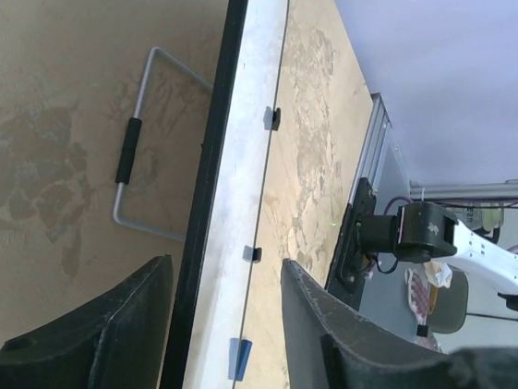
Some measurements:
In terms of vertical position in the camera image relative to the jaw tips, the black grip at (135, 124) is further up.
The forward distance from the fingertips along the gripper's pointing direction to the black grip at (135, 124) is 7.0 in.
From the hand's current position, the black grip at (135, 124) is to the left.
